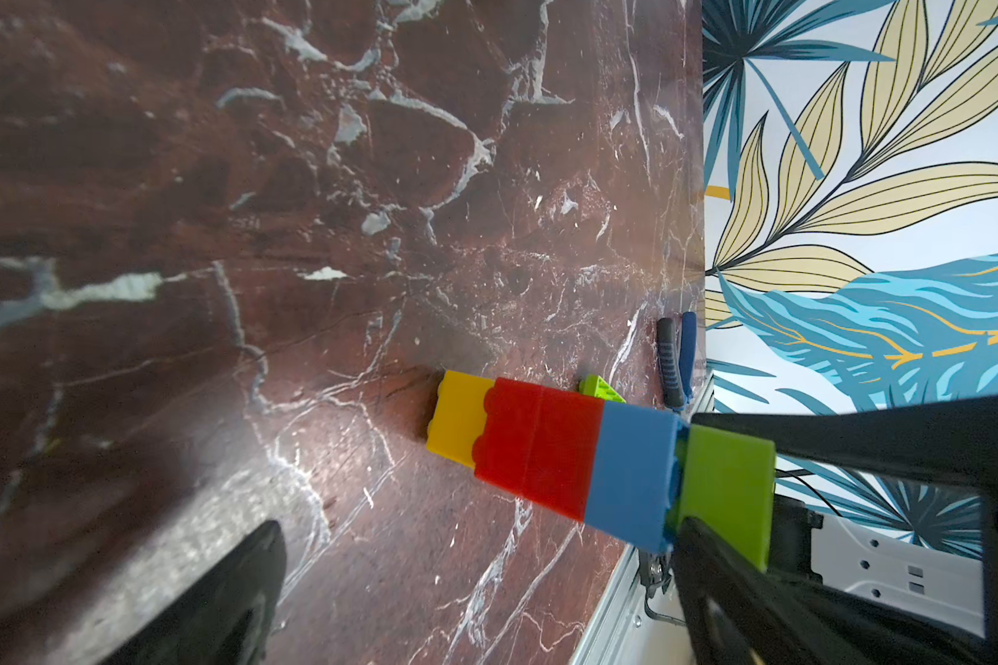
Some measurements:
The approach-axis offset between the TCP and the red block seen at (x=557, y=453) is 0.025 metres.
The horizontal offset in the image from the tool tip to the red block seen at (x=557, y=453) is 0.023 metres right.
